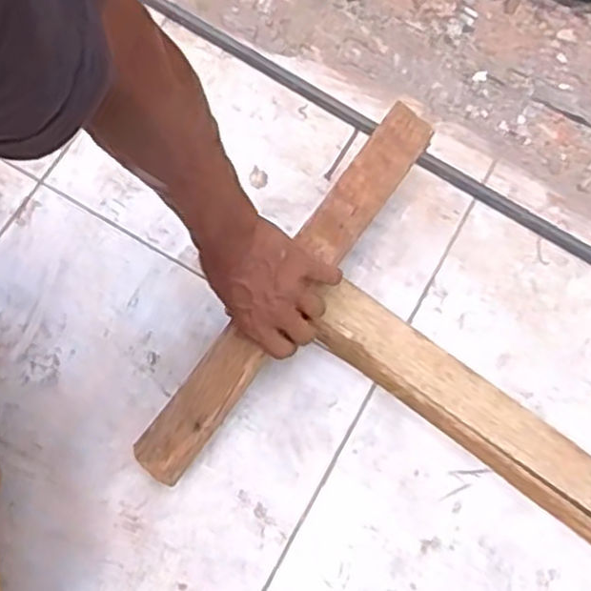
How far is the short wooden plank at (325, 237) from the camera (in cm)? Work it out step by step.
Endpoints: (419, 117), (149, 471)
Actual size: about 39.0 cm
Size in the image = sqrt((419 - 149)^2 + (471 - 117)^2) = 445 px
Focal length: about 760 px
Depth = focal length * actual size / size in the image = 760 * 39.0 / 445 = 66.6 cm
